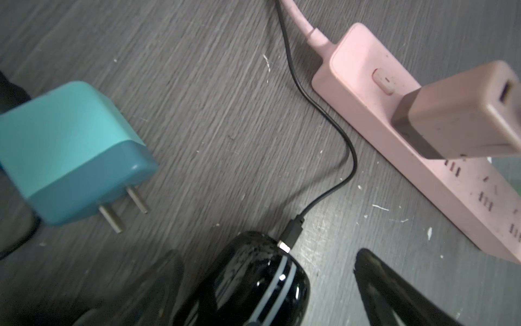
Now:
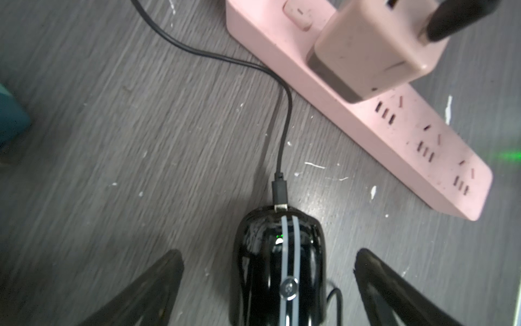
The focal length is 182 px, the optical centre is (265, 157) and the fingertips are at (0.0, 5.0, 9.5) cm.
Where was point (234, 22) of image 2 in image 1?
[326, 83]
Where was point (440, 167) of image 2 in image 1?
[497, 215]
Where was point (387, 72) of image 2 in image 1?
[485, 147]
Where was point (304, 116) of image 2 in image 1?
[372, 162]
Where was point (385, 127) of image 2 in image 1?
[453, 179]
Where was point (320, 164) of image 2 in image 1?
[385, 207]
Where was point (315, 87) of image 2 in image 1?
[394, 142]
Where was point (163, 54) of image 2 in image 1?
[260, 107]
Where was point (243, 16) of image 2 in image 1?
[341, 83]
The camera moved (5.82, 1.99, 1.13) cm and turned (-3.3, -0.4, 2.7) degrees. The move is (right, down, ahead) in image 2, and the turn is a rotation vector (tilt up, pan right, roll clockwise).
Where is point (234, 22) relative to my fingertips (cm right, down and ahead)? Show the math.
In image 1: (326, 83)
Lens distortion: small
Corrected for the turn = (326, 83) rotated by (3.3, 0.4, -2.7) degrees = (325, 67)
Parallax in x = 325 - 234 = 91 px
Pixels from centre = 325 - 265 = 60 px
Depth = (focal length * move right - pixels from centre * move ahead) / parallax = (182 * 5.82 - 60 * 1.13) / 91 = (1059.24 - 67.8) / 91 = 991.44 / 91 = 10.9 cm
Right of the camera: about -1.8 cm
Down from the camera: about -7.5 cm
Offset = (right, down, depth) - fingertips = (-1.8, -7.5, 10.9) - (0.0, 5.0, 9.5) = (-1.8, -12.5, 1.4) cm
Between the fingers? no
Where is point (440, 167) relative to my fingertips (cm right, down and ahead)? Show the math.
In image 1: (497, 215)
Lens distortion: small
Corrected for the turn = (497, 215) rotated by (3.3, 0.4, -2.7) degrees = (499, 193)
Parallax in x = 499 - 440 = 59 px
Pixels from centre = 499 - 265 = 234 px
Depth = (focal length * move right - pixels from centre * move ahead) / parallax = (182 * 5.82 - 234 * 1.13) / 59 = (1059.24 - 264.42) / 59 = 794.82 / 59 = 13.5 cm
Right of the camera = (x - centre x) * depth / focal length = (440 - 265) * 13.5 / 182 = 13.0 cm
Down from the camera = (y - centre y) * depth / focal length = (167 - 157) * 13.5 / 182 = 0.7 cm
Offset = (right, down, depth) - fingertips = (13.0, 0.7, 13.5) - (0.0, 5.0, 9.5) = (13.0, -4.3, 4.0) cm
Between the fingers? no
